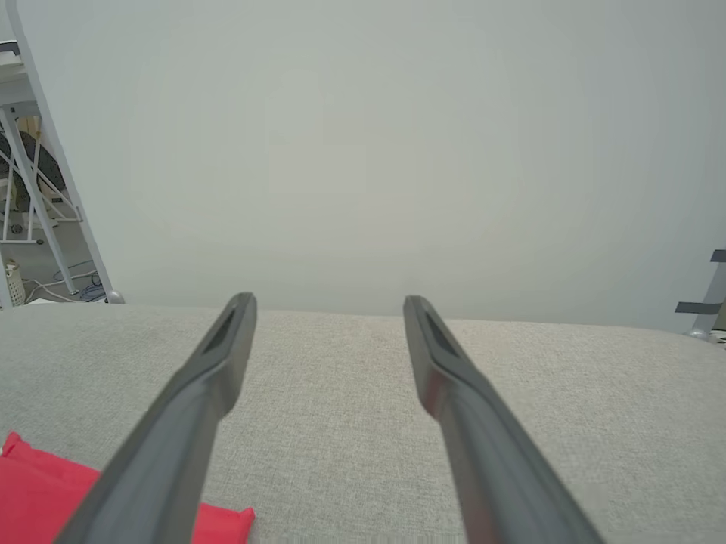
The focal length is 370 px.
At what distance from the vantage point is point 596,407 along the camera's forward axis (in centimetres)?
34.4

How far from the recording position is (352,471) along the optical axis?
0.278m

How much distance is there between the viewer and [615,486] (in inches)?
10.83

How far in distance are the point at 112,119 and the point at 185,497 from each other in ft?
2.649

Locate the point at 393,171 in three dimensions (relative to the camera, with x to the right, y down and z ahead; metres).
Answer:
(0.049, -0.164, 0.616)

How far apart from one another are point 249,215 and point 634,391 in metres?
0.610

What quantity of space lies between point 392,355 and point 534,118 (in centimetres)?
40.4

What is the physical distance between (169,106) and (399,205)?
1.462 ft

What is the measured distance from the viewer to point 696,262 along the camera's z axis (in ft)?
2.014

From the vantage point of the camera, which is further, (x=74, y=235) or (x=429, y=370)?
(x=74, y=235)

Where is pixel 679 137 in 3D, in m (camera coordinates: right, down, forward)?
(0.431, -0.184, 0.541)

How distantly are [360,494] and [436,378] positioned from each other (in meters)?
0.225

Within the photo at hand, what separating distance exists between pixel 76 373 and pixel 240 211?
0.402 m

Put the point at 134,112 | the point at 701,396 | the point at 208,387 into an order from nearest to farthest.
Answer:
the point at 208,387 < the point at 701,396 < the point at 134,112

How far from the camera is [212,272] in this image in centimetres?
76.7

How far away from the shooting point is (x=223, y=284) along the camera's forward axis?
77.6 centimetres

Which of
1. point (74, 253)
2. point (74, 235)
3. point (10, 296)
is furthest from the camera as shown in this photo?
point (74, 235)

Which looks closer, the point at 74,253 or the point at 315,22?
the point at 315,22

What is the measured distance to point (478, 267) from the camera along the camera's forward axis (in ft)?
2.197

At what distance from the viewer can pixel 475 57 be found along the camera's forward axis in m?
0.530

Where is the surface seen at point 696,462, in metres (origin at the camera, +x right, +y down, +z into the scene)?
(0.247, 0.142, 0.293)

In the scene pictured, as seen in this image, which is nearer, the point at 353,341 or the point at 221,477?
the point at 221,477

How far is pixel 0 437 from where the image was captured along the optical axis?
11.56 inches
